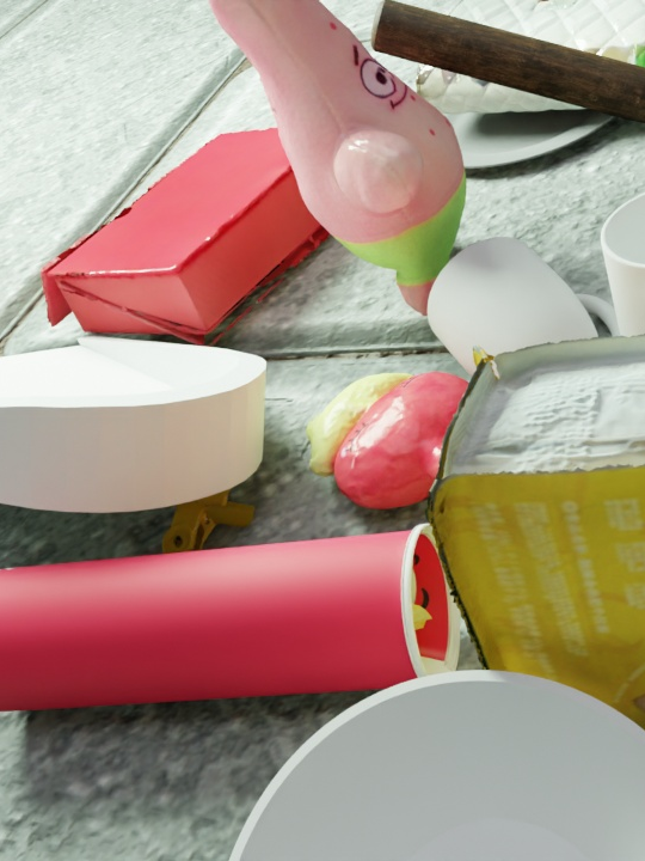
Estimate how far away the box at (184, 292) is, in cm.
87.9
